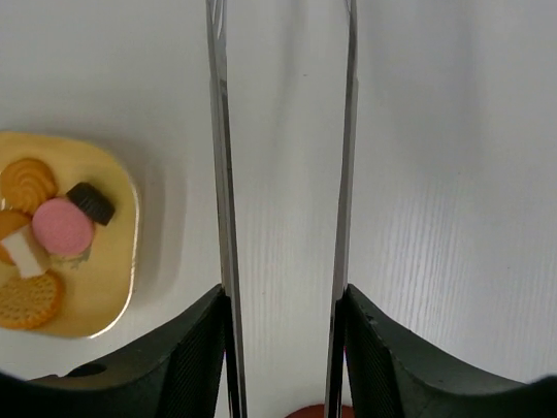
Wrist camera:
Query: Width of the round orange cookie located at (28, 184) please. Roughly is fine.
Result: 0.04 metres
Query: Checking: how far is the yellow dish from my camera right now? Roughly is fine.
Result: 0.32 metres
